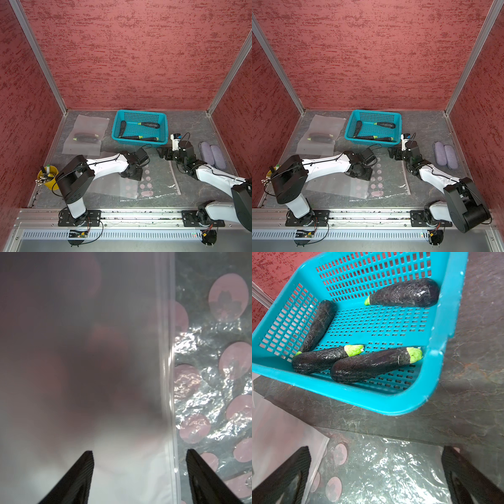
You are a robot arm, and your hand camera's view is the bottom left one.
Is the zipper strip at pixel (168, 383) at a distance of less than 3.1 cm from the tips of the gripper fingers? Answer in JSON.

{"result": false}

